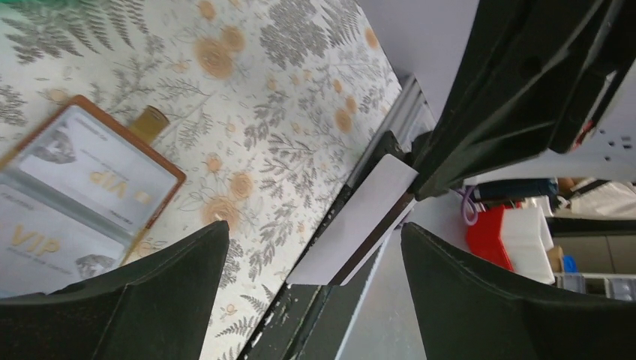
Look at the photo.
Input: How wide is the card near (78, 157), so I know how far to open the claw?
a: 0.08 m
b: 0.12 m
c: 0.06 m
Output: c
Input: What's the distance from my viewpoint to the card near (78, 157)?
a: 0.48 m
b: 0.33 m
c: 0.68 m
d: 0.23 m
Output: d
